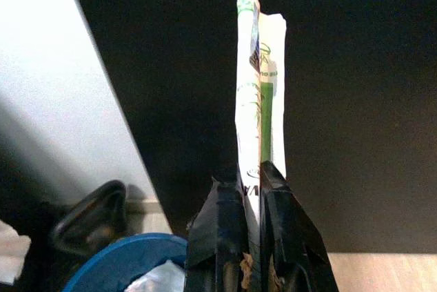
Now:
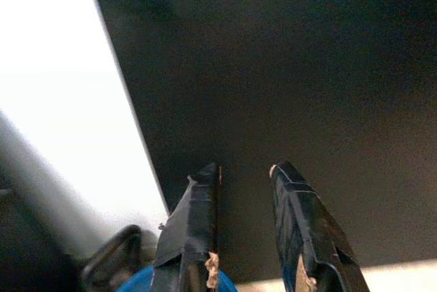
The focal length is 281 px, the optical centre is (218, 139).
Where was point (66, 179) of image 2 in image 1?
[35, 124]
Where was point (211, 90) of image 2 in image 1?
[198, 45]
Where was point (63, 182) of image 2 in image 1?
[33, 127]
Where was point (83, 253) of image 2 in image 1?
[65, 198]
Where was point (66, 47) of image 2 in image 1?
out of view
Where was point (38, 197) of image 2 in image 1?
[5, 141]
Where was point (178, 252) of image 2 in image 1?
on the gripper
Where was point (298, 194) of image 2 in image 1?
on the gripper
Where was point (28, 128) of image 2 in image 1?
out of view
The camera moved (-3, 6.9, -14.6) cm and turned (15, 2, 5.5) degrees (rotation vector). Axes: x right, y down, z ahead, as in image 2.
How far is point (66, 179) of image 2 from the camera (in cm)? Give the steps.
Match in image 1: (35, 124)
Lens distortion: small
With the camera's turn undone = (35, 124) rotated by (-15, -2, -5.5) degrees = (18, 218)
Parallax in x = 18 - 66 = -48 px
Pixels from centre = 18 - 218 = -200 px
Depth = (focal length * move right - pixels from centre * move ahead) / parallax = (281 * (-3) - (-200) * (-14.6)) / (-48) = (-843 - 2920) / (-48) = -3763 / (-48) = 78.4 cm
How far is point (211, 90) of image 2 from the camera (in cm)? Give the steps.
Match in image 1: (198, 45)
Lens distortion: small
With the camera's turn undone = (198, 45) rotated by (-15, -2, -5.5) degrees = (184, 124)
Parallax in y = 124 - 90 = 34 px
Pixels from centre = 124 - 139 = -15 px
Depth = (focal length * move down - pixels from centre * move ahead) / parallax = (281 * 6.9 - (-15) * (-14.6)) / 34 = (1938.9 - 219) / 34 = 1719.9 / 34 = 50.6 cm
